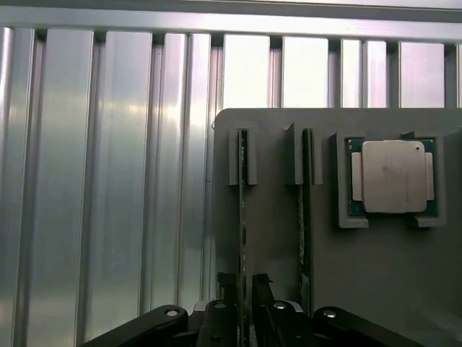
Input: Width of the square silver processor chip at (393, 177) please. Measure in millimetres.
Output: approximately 38 mm
